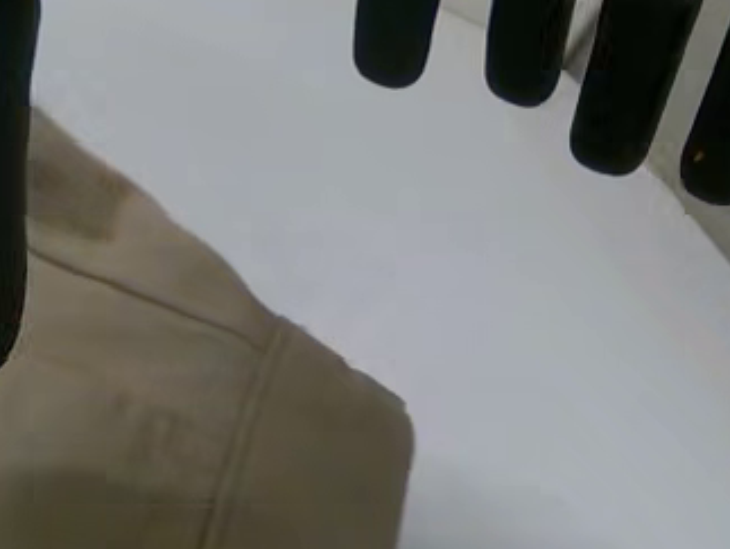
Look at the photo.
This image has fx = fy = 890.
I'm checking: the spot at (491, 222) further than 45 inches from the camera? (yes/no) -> No.
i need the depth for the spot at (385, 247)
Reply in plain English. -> Depth: 15.8 inches.
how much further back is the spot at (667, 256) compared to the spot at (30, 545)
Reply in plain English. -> 16.4 inches more distance.
